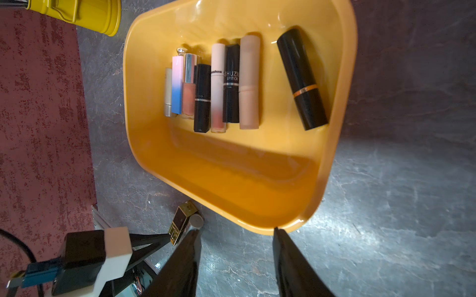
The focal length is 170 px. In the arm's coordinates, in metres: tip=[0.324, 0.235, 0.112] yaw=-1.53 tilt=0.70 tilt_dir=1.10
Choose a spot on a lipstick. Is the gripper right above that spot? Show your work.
Lipstick: pixel (306, 95)
Spot straight below the gripper: (285, 191)
Gap right in the picture ~ 0.014 m
Gap up in the picture ~ 0.082 m
Picture right, in the arm's axes = (cos(yaw), sin(yaw)) = (cos(-1.53), sin(-1.53)) = (0.041, -0.999)
Picture up, in the arm's axes = (-sin(yaw), cos(yaw)) = (0.999, 0.041)
Move = gap right * picture right + gap up * picture up = 0.014 * (0.041, -0.999) + 0.082 * (0.999, 0.041) = (0.082, -0.011) m
Goal = tip + move = (0.324, 0.235) + (0.082, -0.011) = (0.406, 0.224) m
Length of the move = sqrt(0.082**2 + (-0.011)**2) = 0.083 m
Lined up (within 0.02 m)? 0.083 >= 0.02, so no
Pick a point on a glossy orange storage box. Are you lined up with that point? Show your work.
Glossy orange storage box: pixel (255, 174)
Spot straight below the gripper: (285, 191)
Gap right in the picture ~ -0.040 m
Gap up in the picture ~ 0.005 m
Picture right, in the arm's axes = (cos(yaw), sin(yaw)) = (cos(-1.53), sin(-1.53)) = (0.041, -0.999)
Picture up, in the arm's axes = (-sin(yaw), cos(yaw)) = (0.999, 0.041)
Move = gap right * picture right + gap up * picture up = -0.040 * (0.041, -0.999) + 0.005 * (0.999, 0.041) = (0.003, 0.040) m
Goal = tip + move = (0.324, 0.235) + (0.003, 0.040) = (0.327, 0.275) m
Length of the move = sqrt(0.003**2 + 0.040**2) = 0.040 m
Lined up (within 0.02 m)? 0.040 >= 0.02, so no
